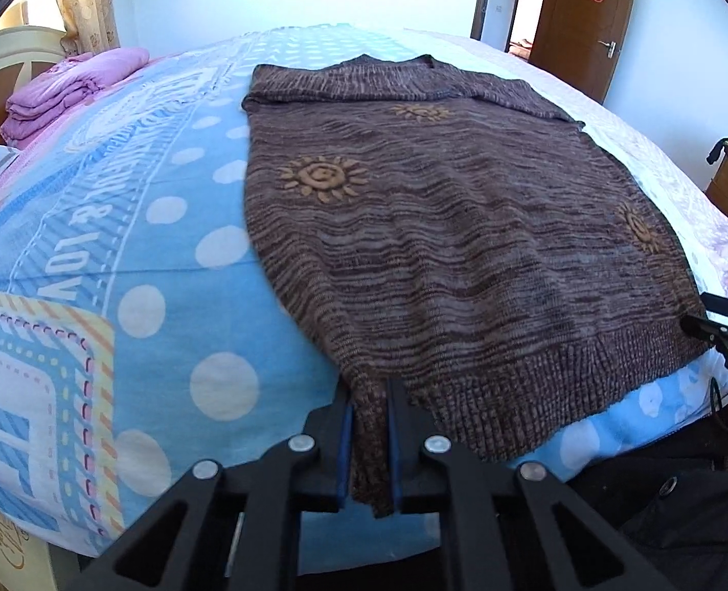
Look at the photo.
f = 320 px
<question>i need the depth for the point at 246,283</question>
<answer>~14.2 centimeters</answer>
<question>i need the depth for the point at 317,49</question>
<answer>~51.1 centimeters</answer>
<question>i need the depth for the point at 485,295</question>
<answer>~14.1 centimeters</answer>
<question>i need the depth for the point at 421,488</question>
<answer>~6.3 centimeters</answer>
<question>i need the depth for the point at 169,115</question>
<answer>~27.1 centimeters</answer>
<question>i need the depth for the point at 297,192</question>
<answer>~17.5 centimeters</answer>
